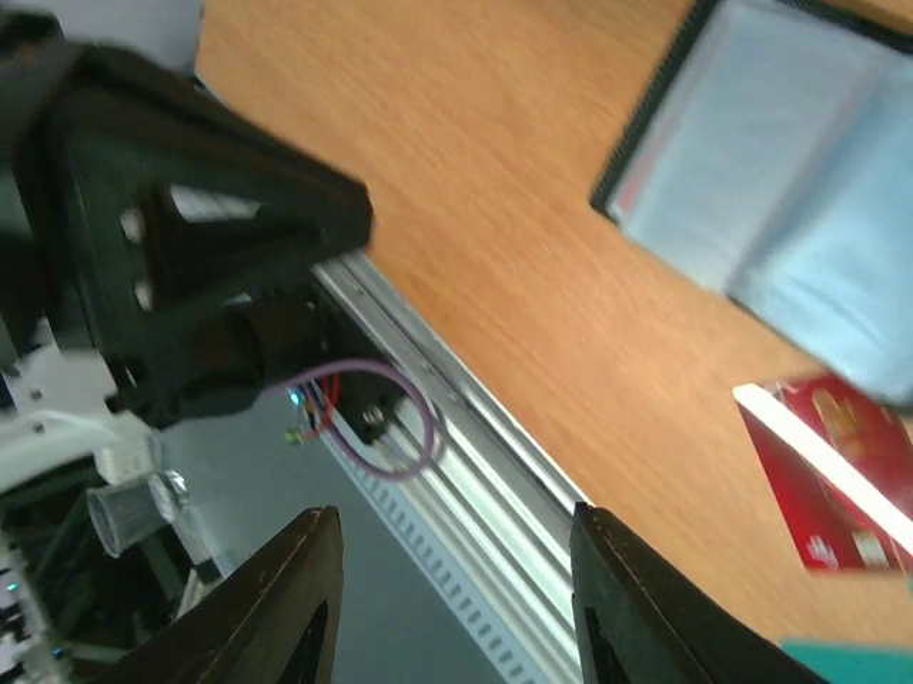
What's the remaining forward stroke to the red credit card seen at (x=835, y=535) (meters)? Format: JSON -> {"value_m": 0.103}
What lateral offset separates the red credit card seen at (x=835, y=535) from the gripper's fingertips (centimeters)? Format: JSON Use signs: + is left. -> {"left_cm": -15.8}
